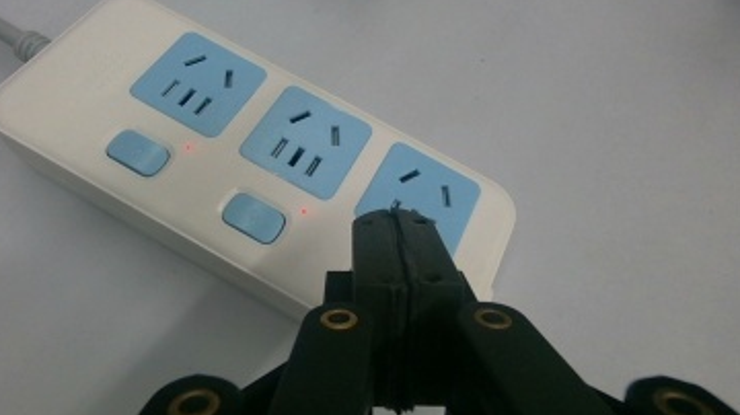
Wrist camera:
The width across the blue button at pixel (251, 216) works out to 0.011m.
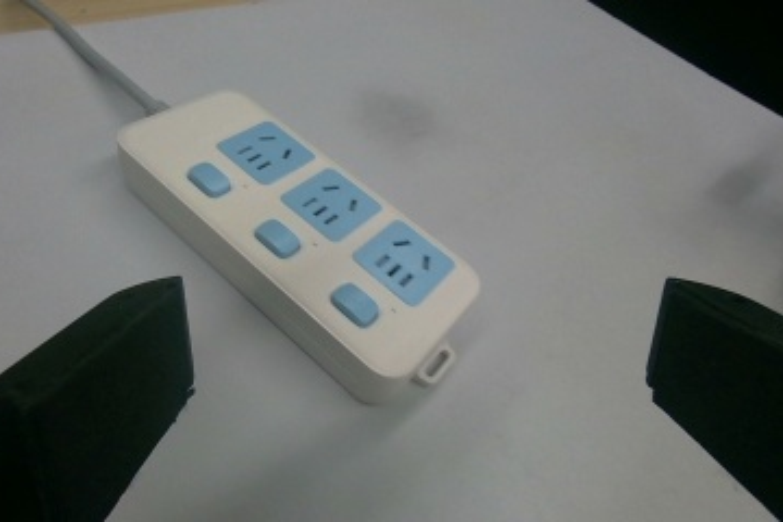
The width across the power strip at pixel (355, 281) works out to 0.073m.
